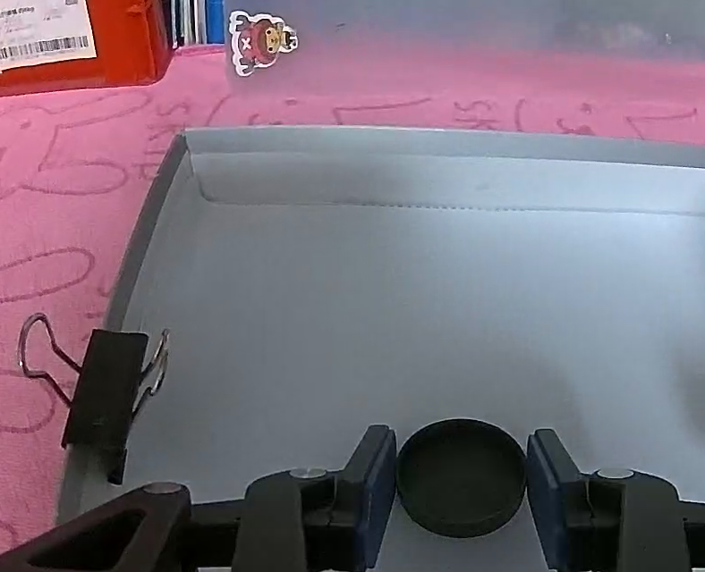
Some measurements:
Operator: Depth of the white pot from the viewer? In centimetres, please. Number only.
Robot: White pot not found.
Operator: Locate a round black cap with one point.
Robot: [461, 477]
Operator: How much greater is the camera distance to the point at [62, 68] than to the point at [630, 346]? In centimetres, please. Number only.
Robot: 11.1
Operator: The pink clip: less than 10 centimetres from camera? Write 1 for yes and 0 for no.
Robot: Not in this picture.
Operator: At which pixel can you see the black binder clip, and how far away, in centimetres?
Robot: [105, 388], 14.9 centimetres
